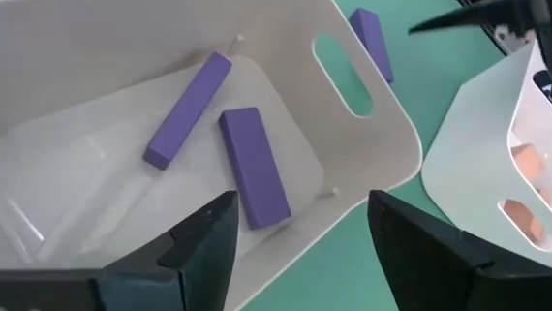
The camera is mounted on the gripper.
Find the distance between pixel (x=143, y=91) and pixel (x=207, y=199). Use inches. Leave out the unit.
2.9
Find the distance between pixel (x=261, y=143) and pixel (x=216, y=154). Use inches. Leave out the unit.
1.2
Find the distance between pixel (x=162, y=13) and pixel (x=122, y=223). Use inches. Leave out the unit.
4.2
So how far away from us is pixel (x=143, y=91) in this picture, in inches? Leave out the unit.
7.2
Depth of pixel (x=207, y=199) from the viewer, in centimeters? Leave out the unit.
18.6
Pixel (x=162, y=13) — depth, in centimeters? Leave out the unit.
14.2
